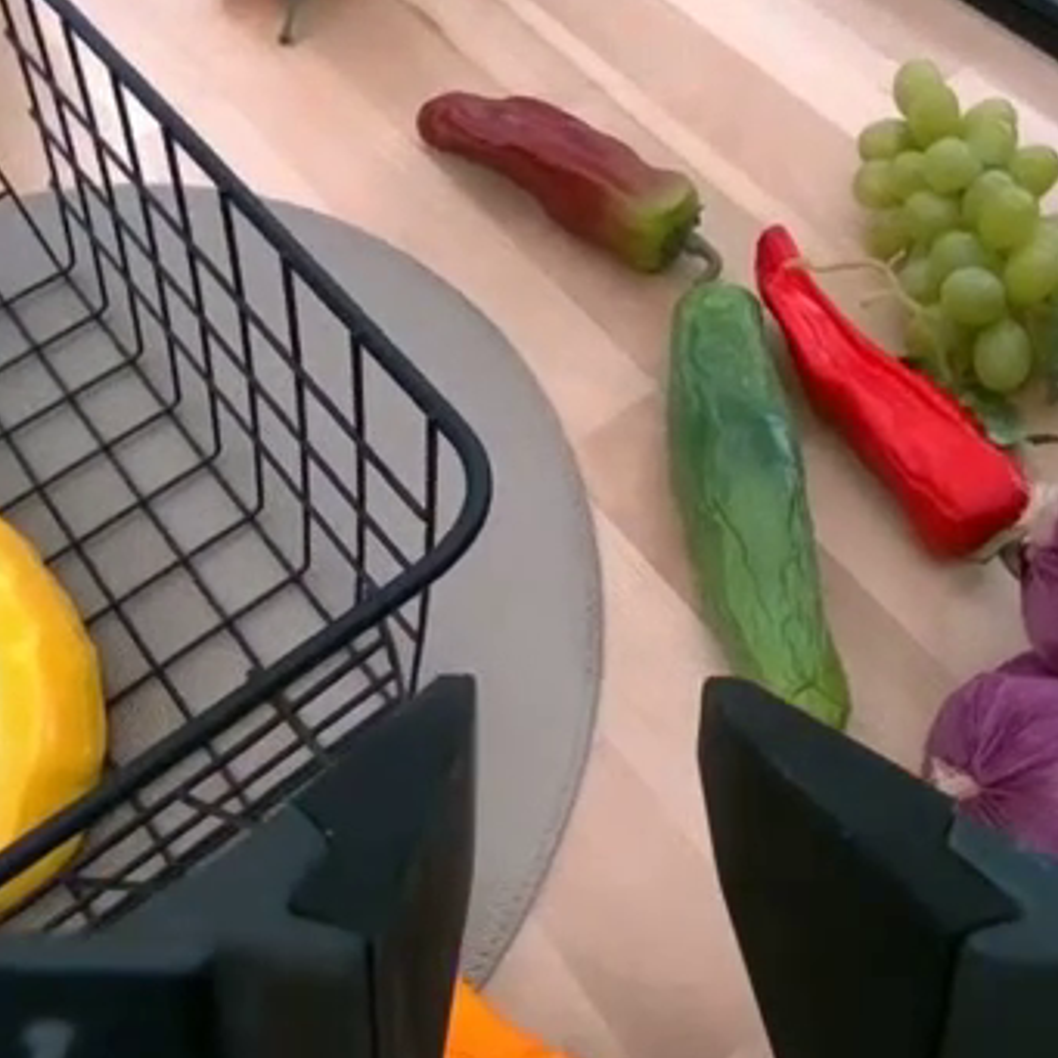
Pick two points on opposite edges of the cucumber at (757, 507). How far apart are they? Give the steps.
True size ~ 3.6 cm
Edge pixels: (682, 522), (804, 498)
Size in pixels = sqrt((804 - 682)**2 + (522 - 498)**2) = 124 px
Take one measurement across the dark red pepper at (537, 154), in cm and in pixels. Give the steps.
True size ~ 12.7 cm
Edge pixels: (434, 97), (708, 249)
Size in pixels = sqrt((708 - 434)**2 + (249 - 97)**2) = 313 px
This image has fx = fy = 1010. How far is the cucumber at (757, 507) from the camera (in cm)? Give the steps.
Distance = focal length * true size / size in pixels = 1010 * 3.6 / 124 = 29.3 cm
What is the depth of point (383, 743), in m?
0.085
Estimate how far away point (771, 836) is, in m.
0.085
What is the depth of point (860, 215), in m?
0.387
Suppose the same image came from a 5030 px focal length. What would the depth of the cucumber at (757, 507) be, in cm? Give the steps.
Distance = focal length * true size / size in pixels = 5030 * 3.6 / 124 = 146.0 cm
